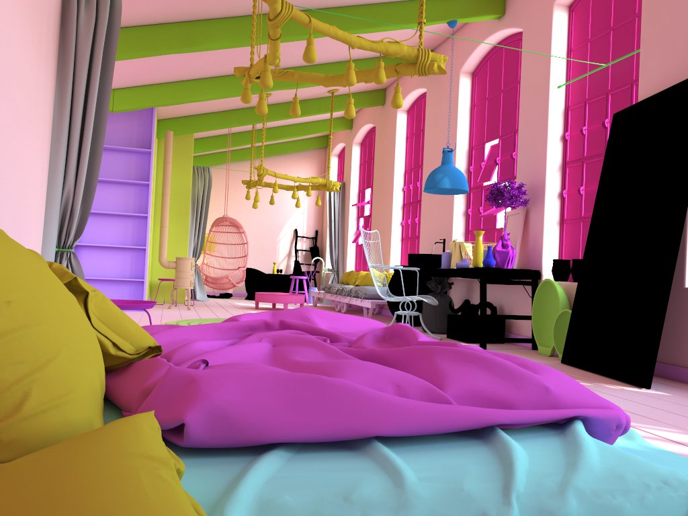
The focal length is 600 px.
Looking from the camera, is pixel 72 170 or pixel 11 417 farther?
pixel 72 170

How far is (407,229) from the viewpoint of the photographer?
10197 millimetres

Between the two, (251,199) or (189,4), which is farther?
(251,199)

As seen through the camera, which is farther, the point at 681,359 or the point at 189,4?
the point at 189,4

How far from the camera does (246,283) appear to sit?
13356 millimetres

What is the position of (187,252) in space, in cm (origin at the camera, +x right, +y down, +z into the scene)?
(-287, -23, 1088)

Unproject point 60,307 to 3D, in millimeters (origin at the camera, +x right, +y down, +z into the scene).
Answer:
(-683, 102, 1437)

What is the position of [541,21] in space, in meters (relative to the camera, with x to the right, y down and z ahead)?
(2.10, -2.59, 6.35)

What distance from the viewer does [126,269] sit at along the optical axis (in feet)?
28.7

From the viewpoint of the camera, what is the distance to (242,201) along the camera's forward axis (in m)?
14.4

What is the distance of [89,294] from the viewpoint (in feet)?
6.15

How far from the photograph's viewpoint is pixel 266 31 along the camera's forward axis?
6257 millimetres

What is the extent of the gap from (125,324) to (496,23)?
21.7 feet

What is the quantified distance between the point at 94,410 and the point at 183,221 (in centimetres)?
987

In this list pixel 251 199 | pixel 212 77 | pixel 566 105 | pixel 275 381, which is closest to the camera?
pixel 275 381

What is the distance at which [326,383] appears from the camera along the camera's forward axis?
60.8 inches

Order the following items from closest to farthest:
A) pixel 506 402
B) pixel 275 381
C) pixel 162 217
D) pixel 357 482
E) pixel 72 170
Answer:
pixel 357 482
pixel 275 381
pixel 506 402
pixel 72 170
pixel 162 217

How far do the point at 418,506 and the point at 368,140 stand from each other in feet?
38.2

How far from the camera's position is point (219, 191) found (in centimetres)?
1425

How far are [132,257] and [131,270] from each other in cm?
19

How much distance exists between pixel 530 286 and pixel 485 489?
520 cm

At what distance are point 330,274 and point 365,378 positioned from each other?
1232cm

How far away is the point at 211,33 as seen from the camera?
6.10 meters
